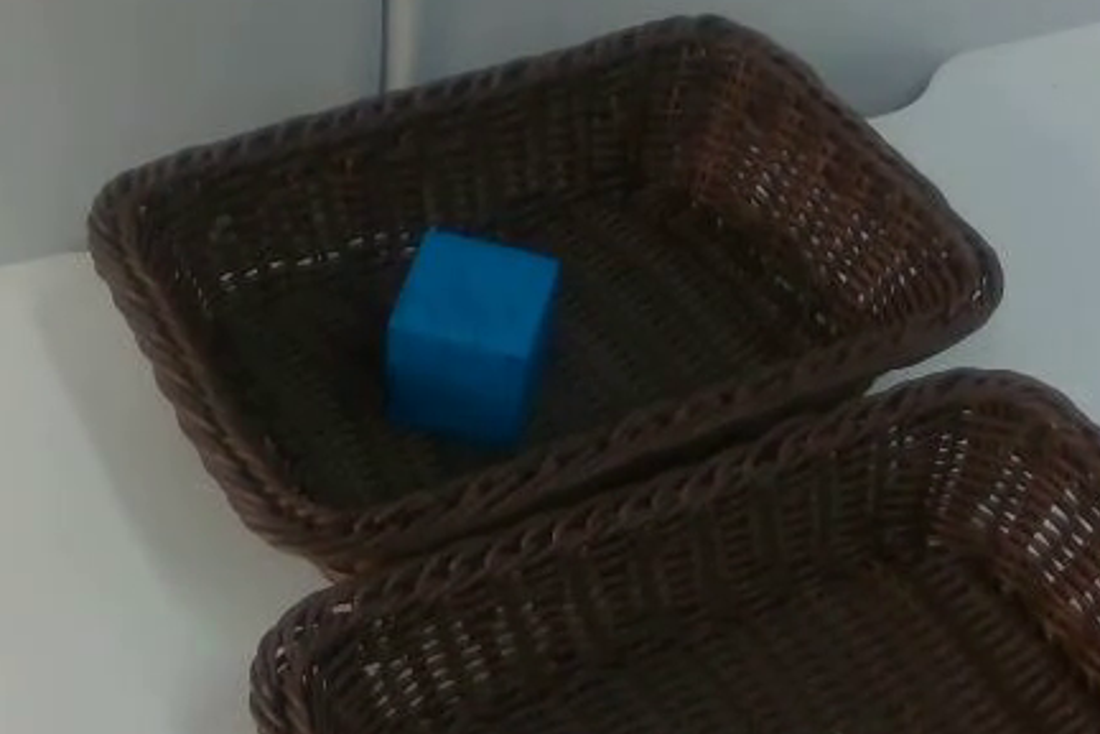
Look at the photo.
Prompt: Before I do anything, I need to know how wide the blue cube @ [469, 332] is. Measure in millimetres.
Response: 54mm

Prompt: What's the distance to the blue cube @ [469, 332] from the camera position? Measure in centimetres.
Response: 52.5cm

